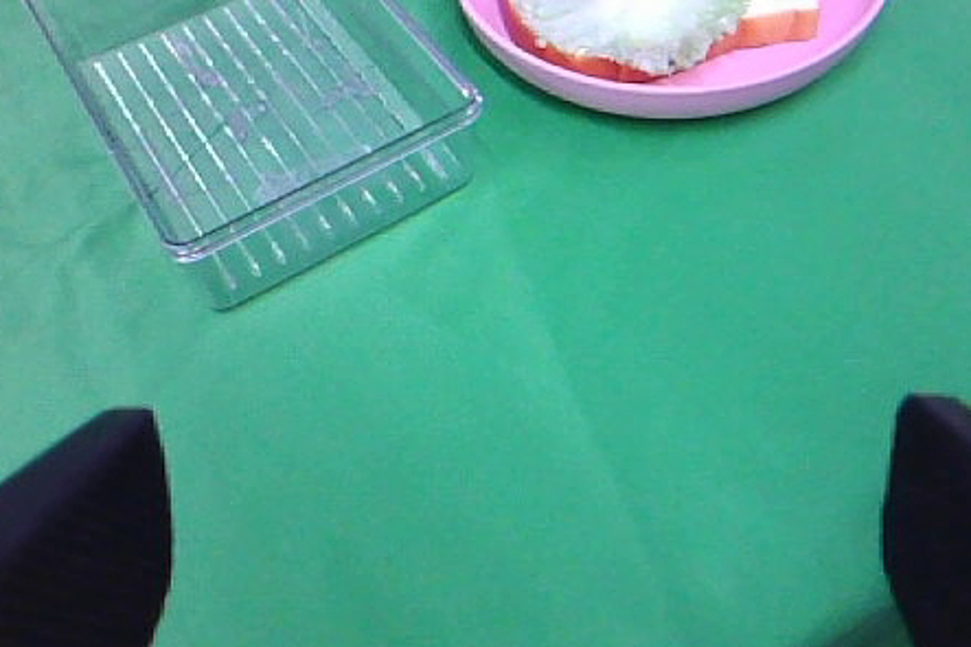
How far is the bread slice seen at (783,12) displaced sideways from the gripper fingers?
right 12.4 centimetres
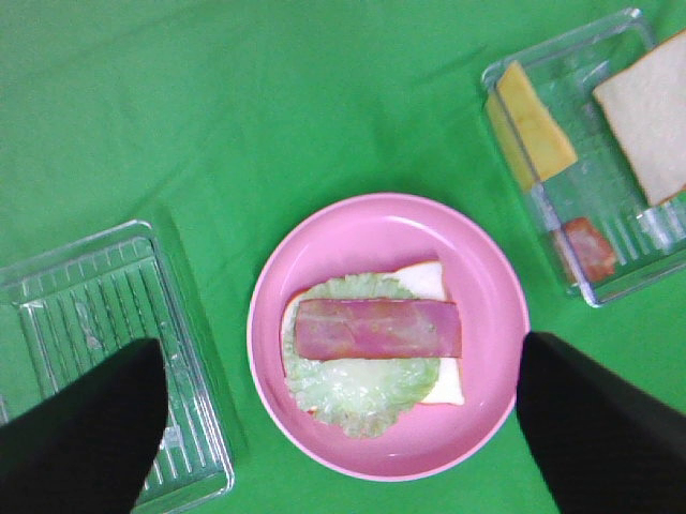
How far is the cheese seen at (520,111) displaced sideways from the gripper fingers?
right 13.4 centimetres
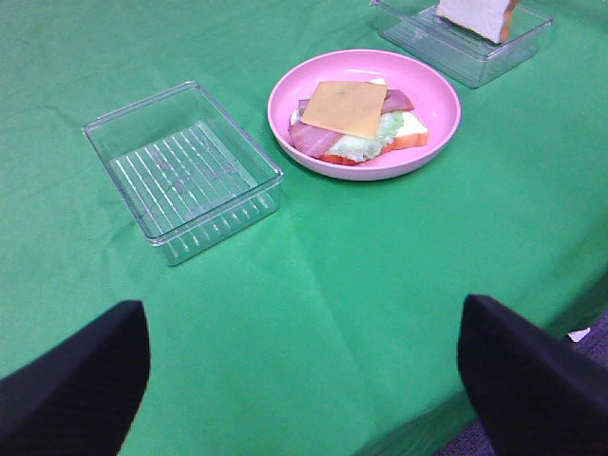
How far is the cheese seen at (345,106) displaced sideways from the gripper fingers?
right 5.3 centimetres
